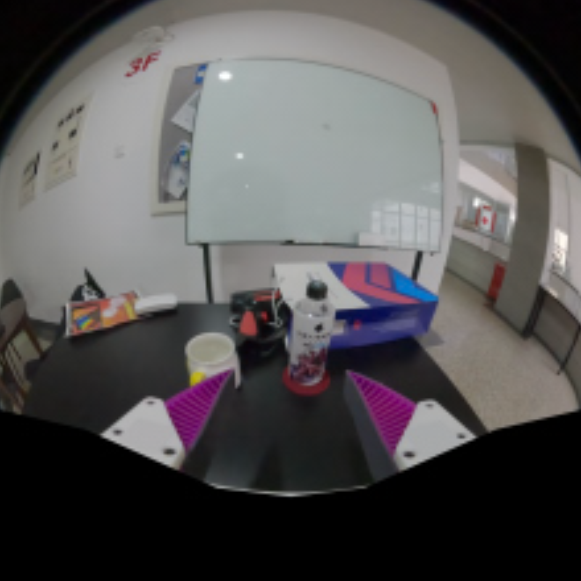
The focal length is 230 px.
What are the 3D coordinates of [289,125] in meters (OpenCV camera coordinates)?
(-0.006, -0.655, 0.746)

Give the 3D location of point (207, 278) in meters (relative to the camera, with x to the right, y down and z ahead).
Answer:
(-0.395, -0.056, 1.050)

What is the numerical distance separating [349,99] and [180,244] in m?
1.212

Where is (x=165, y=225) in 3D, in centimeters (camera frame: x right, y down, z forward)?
(-74.9, -38.4, 119.5)

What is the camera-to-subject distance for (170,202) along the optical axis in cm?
112.0

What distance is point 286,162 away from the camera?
2.619 ft

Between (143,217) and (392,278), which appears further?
(143,217)

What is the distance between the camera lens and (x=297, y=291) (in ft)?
1.862

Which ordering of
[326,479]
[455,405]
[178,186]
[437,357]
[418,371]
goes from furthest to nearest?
[437,357]
[178,186]
[418,371]
[455,405]
[326,479]

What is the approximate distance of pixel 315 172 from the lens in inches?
32.55

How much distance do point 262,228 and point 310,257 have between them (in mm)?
560

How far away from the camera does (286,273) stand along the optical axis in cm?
64.6

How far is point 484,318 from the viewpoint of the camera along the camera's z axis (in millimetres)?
2209

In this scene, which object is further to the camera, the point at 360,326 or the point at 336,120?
the point at 336,120

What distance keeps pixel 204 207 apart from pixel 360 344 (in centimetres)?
72.8

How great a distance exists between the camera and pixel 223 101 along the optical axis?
0.668m

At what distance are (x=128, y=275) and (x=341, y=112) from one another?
1576mm

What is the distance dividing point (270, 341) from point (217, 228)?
560 millimetres

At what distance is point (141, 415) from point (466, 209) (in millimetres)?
5147

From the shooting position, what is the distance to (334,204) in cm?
87.9

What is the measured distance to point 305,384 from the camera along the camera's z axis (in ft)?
1.292

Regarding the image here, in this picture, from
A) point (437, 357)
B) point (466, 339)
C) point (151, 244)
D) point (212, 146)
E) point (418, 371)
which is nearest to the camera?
point (418, 371)

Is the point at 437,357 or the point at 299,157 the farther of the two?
the point at 437,357
